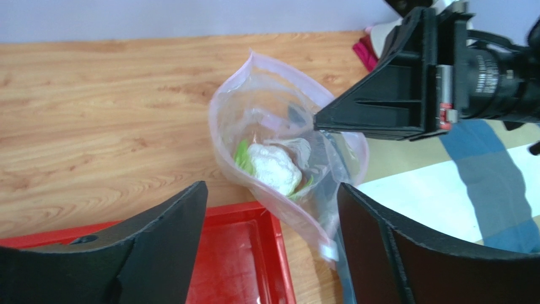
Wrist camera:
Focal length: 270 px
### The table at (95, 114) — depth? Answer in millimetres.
494 mm

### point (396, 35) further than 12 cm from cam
yes

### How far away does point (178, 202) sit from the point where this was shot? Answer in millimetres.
109 mm

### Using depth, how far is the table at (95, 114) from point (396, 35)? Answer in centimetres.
50.3 cm

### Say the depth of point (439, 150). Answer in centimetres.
48.0 cm

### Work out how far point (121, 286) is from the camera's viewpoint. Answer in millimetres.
66 mm

